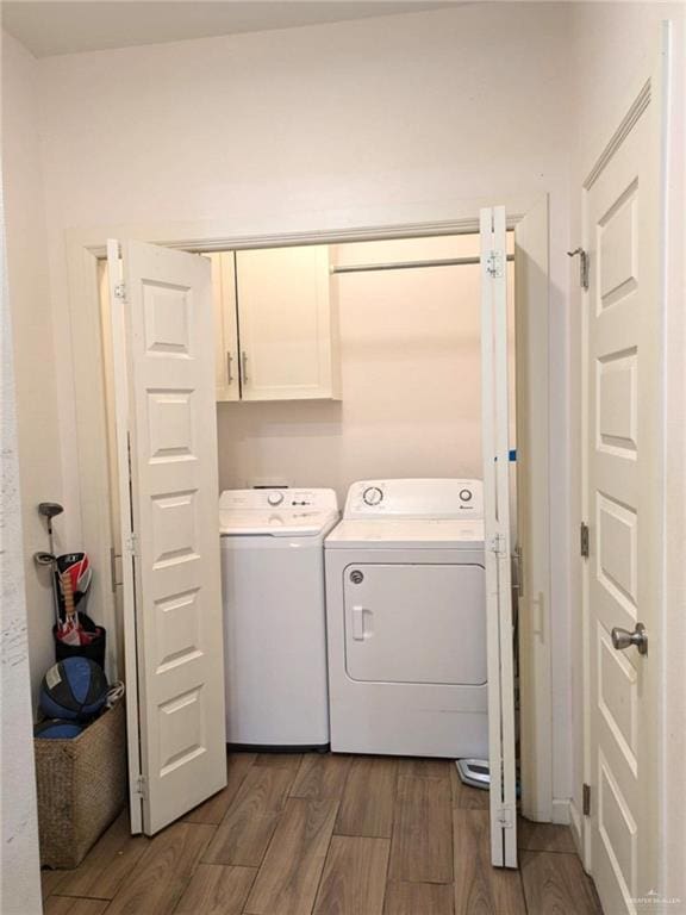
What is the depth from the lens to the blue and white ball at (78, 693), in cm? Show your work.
Opposite edges: (40, 689), (108, 689)
True size across the view ≈ 23.6 cm
Size in the image = 108 - 40 = 68 px
Focal length ≈ 590 px
Depth = focal length * true size / size in the image = 590 * 23.6 / 68 = 204.8 cm
